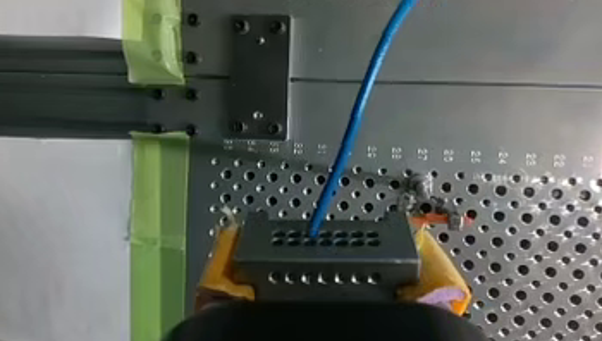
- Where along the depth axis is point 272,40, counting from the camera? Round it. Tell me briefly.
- The image puts point 272,40 at a depth of 16 inches.
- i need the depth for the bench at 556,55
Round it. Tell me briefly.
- The bench at 556,55 is at a depth of 15 inches.
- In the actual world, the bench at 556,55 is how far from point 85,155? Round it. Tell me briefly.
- Straight-line distance, the bench at 556,55 to point 85,155: 15 inches.
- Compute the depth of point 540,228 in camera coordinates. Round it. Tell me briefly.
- The depth at point 540,228 is 15 inches.
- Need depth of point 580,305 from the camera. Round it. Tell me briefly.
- Point 580,305 sits 15 inches from the camera.
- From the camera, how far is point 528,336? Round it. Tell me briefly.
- The depth of point 528,336 is 16 inches.
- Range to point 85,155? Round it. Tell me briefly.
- Point 85,155 sits 18 inches from the camera.
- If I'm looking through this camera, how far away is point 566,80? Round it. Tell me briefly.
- Point 566,80 lies at roughly 15 inches from the camera.
